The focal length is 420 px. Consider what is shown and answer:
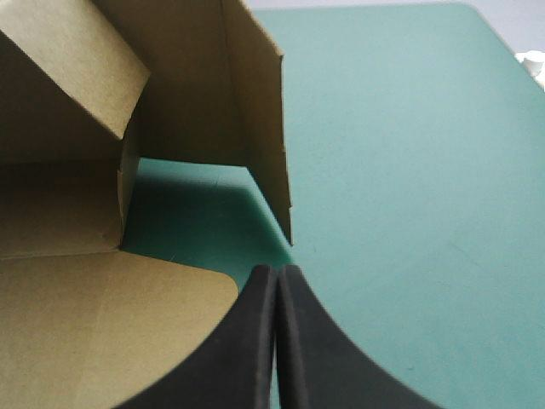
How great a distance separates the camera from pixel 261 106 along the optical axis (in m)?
0.27

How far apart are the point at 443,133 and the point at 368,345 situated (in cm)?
24.9

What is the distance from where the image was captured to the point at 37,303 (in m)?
0.31

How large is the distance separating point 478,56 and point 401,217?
0.31 metres

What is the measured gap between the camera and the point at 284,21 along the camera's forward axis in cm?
63.3

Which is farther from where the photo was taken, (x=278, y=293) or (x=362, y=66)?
(x=362, y=66)

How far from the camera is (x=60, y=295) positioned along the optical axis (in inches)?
12.44

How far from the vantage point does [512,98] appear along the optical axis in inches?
18.77

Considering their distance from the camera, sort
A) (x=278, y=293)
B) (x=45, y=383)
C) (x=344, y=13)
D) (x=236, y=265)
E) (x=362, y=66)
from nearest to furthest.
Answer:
(x=278, y=293) < (x=45, y=383) < (x=236, y=265) < (x=362, y=66) < (x=344, y=13)

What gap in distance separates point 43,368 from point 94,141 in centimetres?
18.2

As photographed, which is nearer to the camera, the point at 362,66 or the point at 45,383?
the point at 45,383

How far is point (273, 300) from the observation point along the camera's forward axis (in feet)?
0.32

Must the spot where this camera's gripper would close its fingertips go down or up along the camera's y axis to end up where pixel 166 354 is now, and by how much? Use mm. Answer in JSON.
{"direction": "down", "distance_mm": 81}

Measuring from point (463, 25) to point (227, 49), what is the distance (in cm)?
46.7

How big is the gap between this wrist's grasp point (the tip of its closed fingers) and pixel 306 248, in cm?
22.1

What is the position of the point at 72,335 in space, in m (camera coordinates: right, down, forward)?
(-0.137, 0.104, 0.294)

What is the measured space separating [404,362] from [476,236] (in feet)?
0.42

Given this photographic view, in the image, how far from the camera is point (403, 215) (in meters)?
0.36

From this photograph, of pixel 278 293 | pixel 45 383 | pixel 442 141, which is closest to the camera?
pixel 278 293

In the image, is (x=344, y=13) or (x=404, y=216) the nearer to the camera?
(x=404, y=216)

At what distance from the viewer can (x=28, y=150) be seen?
373 millimetres

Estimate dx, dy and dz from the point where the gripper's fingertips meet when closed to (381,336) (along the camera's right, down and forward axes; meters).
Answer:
(0.073, 0.072, 0.166)

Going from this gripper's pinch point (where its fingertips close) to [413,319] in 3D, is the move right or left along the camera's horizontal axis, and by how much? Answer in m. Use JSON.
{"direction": "right", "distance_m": 0.098}

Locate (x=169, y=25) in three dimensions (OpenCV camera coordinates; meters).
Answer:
(-0.064, -0.100, 0.264)

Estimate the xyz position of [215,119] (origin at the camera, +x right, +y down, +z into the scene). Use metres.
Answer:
(-0.044, -0.051, 0.331)

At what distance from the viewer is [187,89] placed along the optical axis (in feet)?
1.01

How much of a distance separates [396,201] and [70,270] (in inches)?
10.85
